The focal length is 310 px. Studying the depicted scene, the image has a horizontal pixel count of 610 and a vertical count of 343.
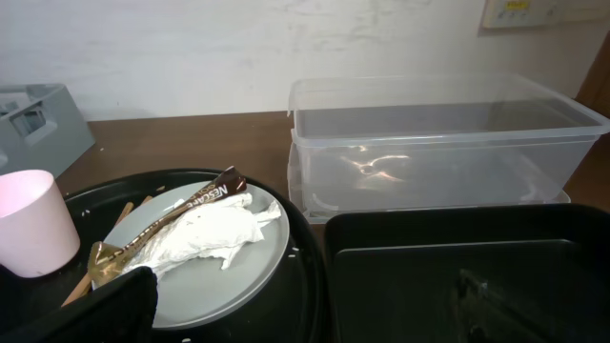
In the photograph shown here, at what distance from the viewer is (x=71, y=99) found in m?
0.494

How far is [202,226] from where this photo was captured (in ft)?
1.006

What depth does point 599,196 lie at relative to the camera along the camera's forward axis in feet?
1.195

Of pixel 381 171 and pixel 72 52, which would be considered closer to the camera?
pixel 381 171

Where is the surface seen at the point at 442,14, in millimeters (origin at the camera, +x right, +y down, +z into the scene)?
(241, -267, 526)

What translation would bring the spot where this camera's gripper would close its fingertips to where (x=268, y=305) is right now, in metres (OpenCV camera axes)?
(-0.029, 0.081, 0.169)

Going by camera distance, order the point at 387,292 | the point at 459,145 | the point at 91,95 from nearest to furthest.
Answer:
1. the point at 387,292
2. the point at 459,145
3. the point at 91,95

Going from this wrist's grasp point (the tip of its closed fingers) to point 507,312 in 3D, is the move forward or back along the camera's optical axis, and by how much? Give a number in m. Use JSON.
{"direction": "back", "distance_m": 0.025}

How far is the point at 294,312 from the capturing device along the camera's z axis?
0.258 m

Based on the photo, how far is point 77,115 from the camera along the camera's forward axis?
0.508m

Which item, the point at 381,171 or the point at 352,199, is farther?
the point at 352,199

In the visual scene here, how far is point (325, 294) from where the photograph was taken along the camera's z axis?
26.4 centimetres

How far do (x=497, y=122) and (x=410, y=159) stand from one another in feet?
0.845

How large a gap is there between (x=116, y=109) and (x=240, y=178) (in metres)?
0.411

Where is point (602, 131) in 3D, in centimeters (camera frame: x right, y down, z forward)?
(28.3, -3.6, 28.8)

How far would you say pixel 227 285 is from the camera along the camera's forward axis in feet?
0.924

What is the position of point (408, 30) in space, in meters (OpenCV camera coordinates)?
(0.186, -0.247, 0.540)

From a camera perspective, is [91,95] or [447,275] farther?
[91,95]

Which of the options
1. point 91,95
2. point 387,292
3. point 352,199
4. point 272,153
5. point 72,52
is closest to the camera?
point 387,292

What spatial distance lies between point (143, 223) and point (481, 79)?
48.9 centimetres

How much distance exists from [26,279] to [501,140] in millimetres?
475

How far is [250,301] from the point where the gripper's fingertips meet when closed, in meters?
0.196

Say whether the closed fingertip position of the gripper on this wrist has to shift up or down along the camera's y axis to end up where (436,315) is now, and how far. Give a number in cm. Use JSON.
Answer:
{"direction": "down", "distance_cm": 8.4}

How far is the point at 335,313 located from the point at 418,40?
50.1 centimetres

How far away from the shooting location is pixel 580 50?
564 millimetres

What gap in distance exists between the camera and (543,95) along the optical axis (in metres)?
0.372

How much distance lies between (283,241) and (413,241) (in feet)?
0.431
